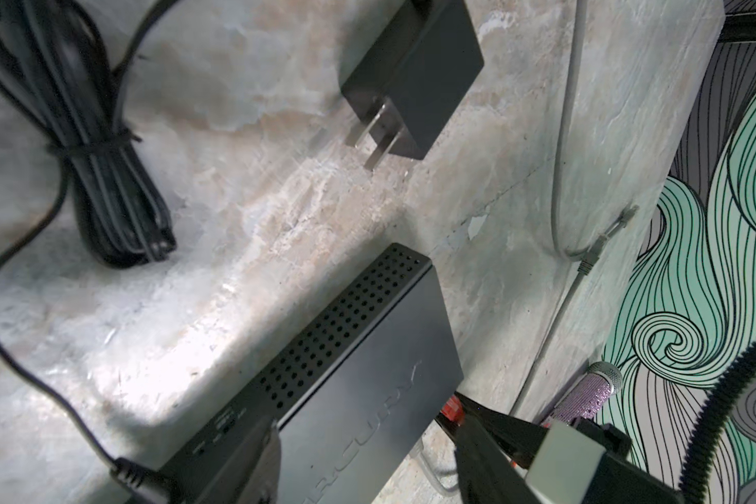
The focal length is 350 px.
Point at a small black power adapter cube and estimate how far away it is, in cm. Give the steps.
Position in the image: (407, 85)
Edges: (371, 46), (455, 109)
Apparent size = sqrt((455 - 371)^2 + (109 - 46)^2) = 105 px
Physical size: about 3.9 cm
Depth = focal length * physical size / apparent size = 350 * 3.9 / 105 = 13.0 cm
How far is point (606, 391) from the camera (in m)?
0.52
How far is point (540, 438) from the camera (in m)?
0.21
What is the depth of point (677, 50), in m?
0.41
